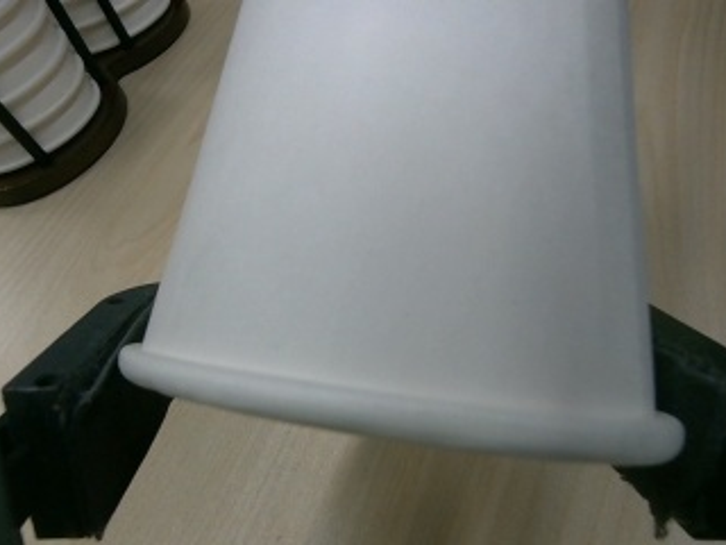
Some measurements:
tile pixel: not visible
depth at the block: no block visible
cup holder pixel: (14, 171)
